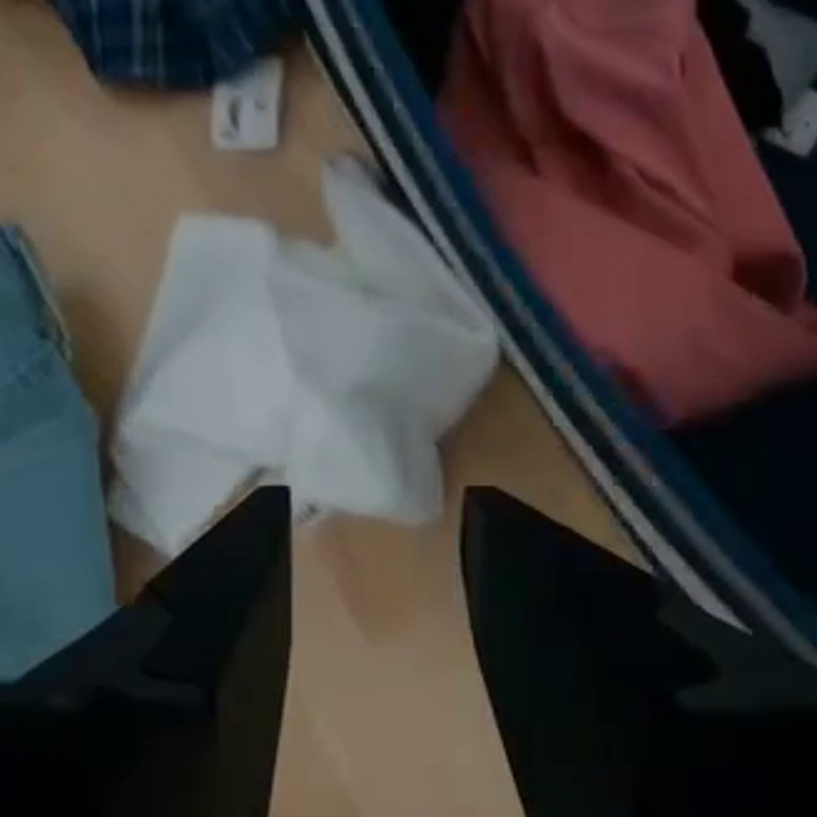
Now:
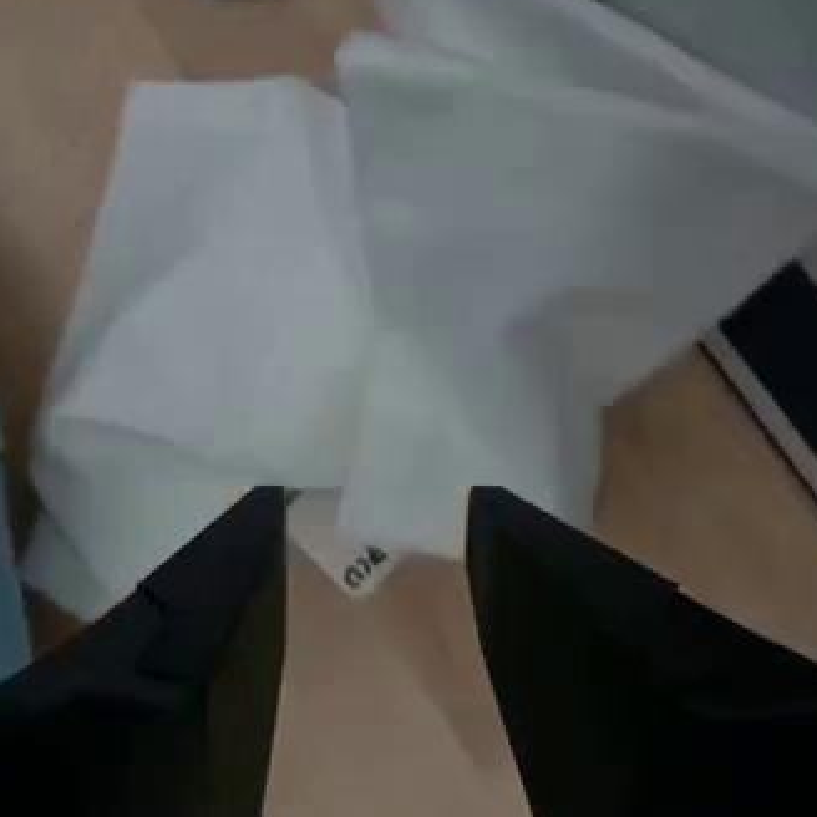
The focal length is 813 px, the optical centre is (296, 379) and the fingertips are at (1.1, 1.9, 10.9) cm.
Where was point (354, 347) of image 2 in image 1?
[289, 396]
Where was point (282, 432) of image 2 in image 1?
[254, 435]
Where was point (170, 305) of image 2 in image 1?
[194, 358]
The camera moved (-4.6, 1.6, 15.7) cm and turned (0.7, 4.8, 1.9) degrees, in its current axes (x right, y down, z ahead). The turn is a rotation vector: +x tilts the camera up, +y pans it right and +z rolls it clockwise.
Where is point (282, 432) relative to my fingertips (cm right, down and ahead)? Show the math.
In image 1: (254, 435)
Lens distortion: small
Corrected for the turn = (254, 435) rotated by (-0.7, -4.8, -1.9) degrees = (187, 448)
Disparity in x = 187 − 282 = -95 px
Pixels from centre = 187 − 296 = -109 px
Depth = (focal length × move right − pixels from centre × move ahead) ÷ disparity = (813 × (-4.6) − (-109) × 15.7) ÷ (-95) = (-3739.8 − (-1711.3)) ÷ (-95) = -2028.5 ÷ (-95) = 21.4 cm
Right of the camera = (x − centre x) × depth ÷ focal length = (282 − 296) × 21.4 ÷ 813 = -0.4 cm
Down from the camera = (y − centre y) × depth ÷ focal length = (432 − 379) × 21.4 ÷ 813 = 1.4 cm
From the fingertips = (right, down, depth) − fingertips = (-0.4, 1.4, 21.4) − (1.1, 1.9, 10.9) = (-1.5, -0.5, 10.5) cm
If I closed now, would that point be between the fingertips? no
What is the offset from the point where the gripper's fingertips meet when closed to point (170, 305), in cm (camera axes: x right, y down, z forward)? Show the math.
In image 1: (194, 358)
Lens distortion: small
Corrected for the turn = (194, 358) rotated by (-0.7, -4.8, -1.9) degrees = (123, 372)
Disparity in y = 372 − 305 = 67 px
Pixels from centre = 372 − 379 = -7 px
Depth = (focal length × move down − pixels from centre × move ahead) ÷ disparity = (813 × 1.6 − (-7) × 15.7) ÷ 67 = (1300.8 − (-109.9)) ÷ 67 = 1410.7 ÷ 67 = 21.1 cm
Right of the camera = (x − centre x) × depth ÷ focal length = (170 − 296) × 21.1 ÷ 813 = -3.3 cm
Down from the camera = (y − centre y) × depth ÷ focal length = (305 − 379) × 21.1 ÷ 813 = -1.9 cm
From the fingertips = (right, down, depth) − fingertips = (-3.3, -1.9, 21.1) − (1.1, 1.9, 10.9) = (-4.4, -3.8, 10.2) cm
If I closed now, would that point be between the fingertips? no
